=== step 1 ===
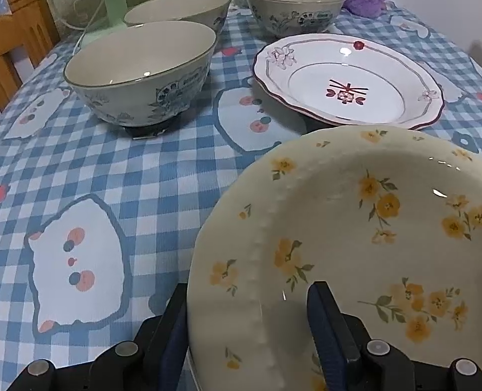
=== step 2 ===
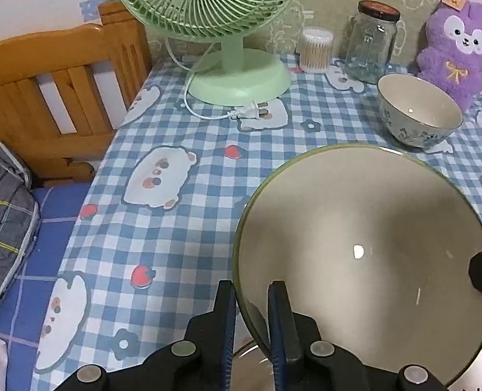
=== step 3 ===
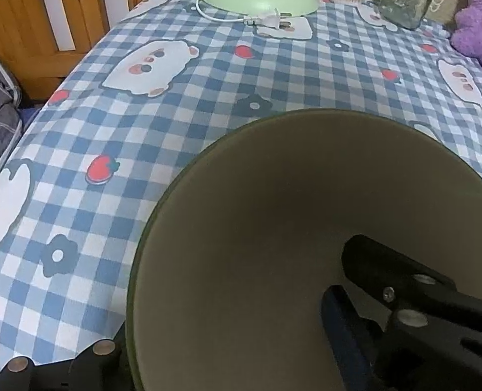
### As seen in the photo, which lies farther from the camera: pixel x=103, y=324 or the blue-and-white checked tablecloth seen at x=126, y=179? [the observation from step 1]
Probably the blue-and-white checked tablecloth seen at x=126, y=179.

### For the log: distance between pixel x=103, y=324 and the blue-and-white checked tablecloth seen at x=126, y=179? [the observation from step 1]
Just about 11.0 centimetres.

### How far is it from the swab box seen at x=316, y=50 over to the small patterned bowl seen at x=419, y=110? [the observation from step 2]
approx 19.6 centimetres

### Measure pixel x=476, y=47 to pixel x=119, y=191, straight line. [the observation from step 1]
Looks like 92.5 centimetres.

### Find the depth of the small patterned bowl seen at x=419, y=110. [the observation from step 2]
38.7 centimetres.

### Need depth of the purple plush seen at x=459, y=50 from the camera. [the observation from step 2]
Roughly 39.3 centimetres.

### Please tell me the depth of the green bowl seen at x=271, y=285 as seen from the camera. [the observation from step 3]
Close to 11.2 centimetres.

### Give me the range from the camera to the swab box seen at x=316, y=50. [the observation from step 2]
About 46.6 centimetres.

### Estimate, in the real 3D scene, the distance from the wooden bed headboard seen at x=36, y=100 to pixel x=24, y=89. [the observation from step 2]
I get 4.6 centimetres.

